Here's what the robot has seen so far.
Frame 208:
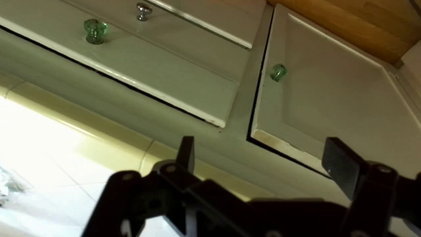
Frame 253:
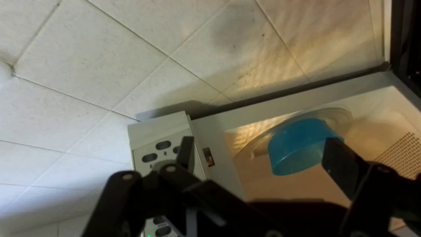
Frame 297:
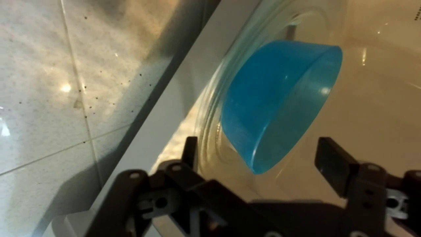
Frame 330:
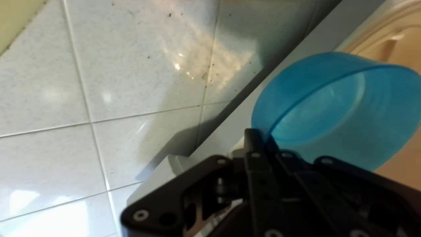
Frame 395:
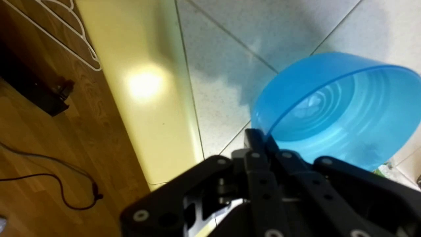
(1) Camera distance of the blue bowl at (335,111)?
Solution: 8.2 in
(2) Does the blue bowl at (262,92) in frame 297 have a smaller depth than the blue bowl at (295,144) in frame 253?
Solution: yes
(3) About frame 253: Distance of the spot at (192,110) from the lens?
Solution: 14.2 in
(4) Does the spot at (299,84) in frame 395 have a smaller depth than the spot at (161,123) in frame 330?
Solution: yes
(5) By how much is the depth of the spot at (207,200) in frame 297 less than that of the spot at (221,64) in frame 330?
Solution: 5.5 in
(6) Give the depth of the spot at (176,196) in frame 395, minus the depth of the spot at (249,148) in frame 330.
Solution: -1.9 in
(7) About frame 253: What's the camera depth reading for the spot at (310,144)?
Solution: 13.1 in
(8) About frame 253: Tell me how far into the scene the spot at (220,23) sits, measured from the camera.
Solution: 10.1 in
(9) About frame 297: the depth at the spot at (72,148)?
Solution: 7.2 in
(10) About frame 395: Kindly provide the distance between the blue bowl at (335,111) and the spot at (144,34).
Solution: 6.5 in
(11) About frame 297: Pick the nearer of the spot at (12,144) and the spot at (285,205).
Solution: the spot at (285,205)
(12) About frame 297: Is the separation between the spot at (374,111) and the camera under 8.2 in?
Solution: no
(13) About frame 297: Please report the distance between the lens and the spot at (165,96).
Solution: 7.4 in
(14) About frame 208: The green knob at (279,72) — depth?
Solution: 18.6 in
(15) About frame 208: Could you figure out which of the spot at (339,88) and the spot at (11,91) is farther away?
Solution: the spot at (339,88)
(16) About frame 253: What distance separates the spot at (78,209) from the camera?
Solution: 20.2 in
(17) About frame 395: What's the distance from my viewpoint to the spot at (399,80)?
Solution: 6.5 in
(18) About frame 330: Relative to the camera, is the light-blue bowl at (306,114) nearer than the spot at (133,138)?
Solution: yes
